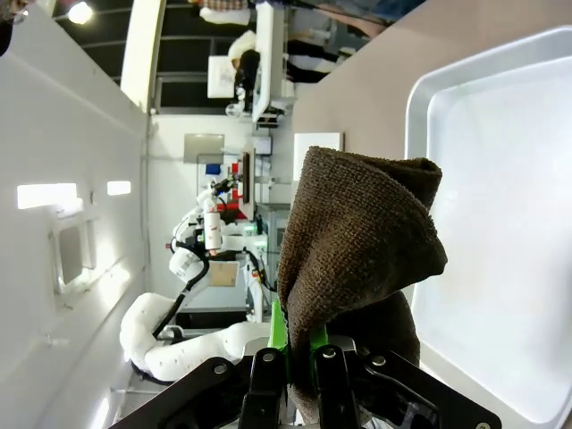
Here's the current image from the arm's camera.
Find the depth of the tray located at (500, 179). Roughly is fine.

Roughly 0.27 metres.

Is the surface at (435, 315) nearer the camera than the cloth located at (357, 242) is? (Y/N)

N

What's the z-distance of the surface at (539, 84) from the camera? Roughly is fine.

Its depth is about 0.21 metres.

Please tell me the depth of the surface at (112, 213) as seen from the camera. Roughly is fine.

3.87 metres or so.

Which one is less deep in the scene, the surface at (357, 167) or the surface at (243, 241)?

It looks like the surface at (357, 167) is nearer.

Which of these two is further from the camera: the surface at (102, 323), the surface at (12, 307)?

The surface at (102, 323) is the more distant one.

